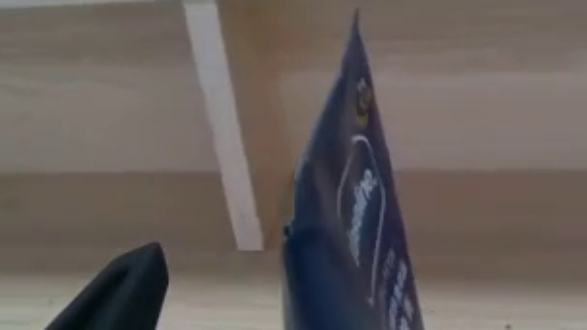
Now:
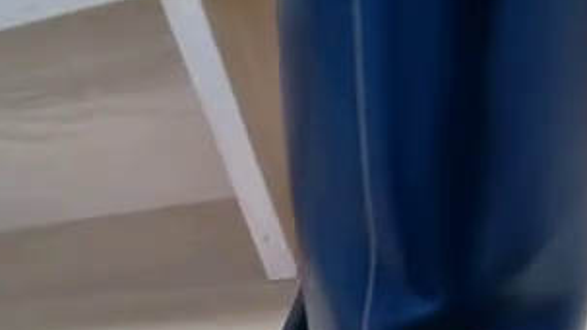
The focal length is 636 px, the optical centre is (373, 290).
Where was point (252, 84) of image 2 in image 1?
[246, 82]
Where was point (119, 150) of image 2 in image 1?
[104, 114]
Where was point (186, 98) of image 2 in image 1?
[176, 78]
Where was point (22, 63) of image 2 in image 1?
[23, 23]
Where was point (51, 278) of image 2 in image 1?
[30, 224]
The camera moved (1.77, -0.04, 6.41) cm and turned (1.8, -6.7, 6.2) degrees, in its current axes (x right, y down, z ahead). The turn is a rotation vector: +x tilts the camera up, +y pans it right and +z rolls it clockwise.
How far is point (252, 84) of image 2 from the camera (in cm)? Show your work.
Match in image 1: (246, 82)
Lens distortion: small
Without the rotation = (246, 82) rotated by (-1.8, 6.7, -6.2) degrees = (303, 118)
Disparity in x = 303 - 252 = 51 px
Pixels from centre = 303 - 373 = -70 px
Depth = (focal length × move right - pixels from centre × move ahead) / disparity = (636 × 1.77 - (-70) × 6.41) / 51 = (1125.72 - (-448.7)) / 51 = 1574.42 / 51 = 30.9 cm
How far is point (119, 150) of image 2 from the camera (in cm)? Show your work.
Match in image 1: (104, 114)
Lens distortion: small
Without the rotation = (104, 114) rotated by (-1.8, 6.7, -6.2) degrees = (174, 167)
Disparity in x = 174 - 119 = 55 px
Pixels from centre = 174 - 373 = -199 px
Depth = (focal length × move right - pixels from centre × move ahead) / disparity = (636 × 1.77 - (-199) × 6.41) / 55 = (1125.72 - (-1275.59)) / 55 = 2401.31 / 55 = 43.7 cm
